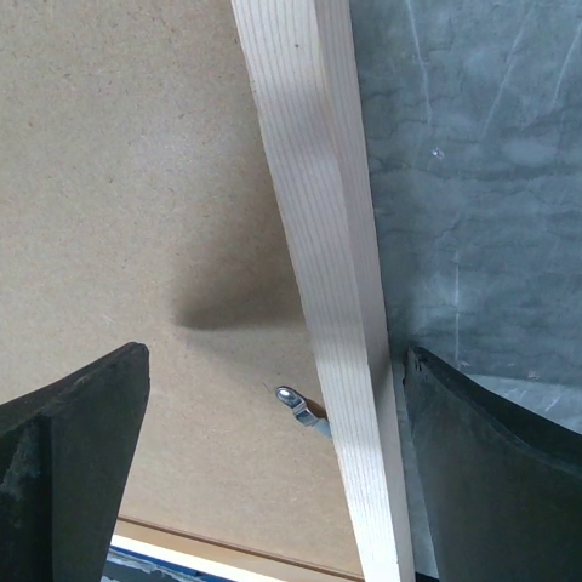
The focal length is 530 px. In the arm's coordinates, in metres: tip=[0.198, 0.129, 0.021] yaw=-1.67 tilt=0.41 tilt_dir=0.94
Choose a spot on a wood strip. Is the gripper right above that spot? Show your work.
Wood strip: pixel (294, 30)
Going straight down, the gripper lands at: (286, 333)
Error right in the picture ≈ 0.006 m
Error up in the picture ≈ 0.085 m
Picture right, in the arm's axes = (cos(yaw), sin(yaw)) = (cos(-1.67), sin(-1.67)) = (-0.099, -0.995)
Picture up, in the arm's axes = (-sin(yaw), cos(yaw)) = (0.995, -0.099)
Move = error right · picture right + error up · picture up = 0.006 · (-0.099, -0.995) + 0.085 · (0.995, -0.099) = (0.084, -0.014) m
New position = tip + move = (0.198, 0.129) + (0.084, -0.014) = (0.282, 0.115) m
Distance to move = √(0.084² + (-0.014)²) = 0.085 m
Lined up (within 0.02 m)? 0.085 ≥ 0.02, so no
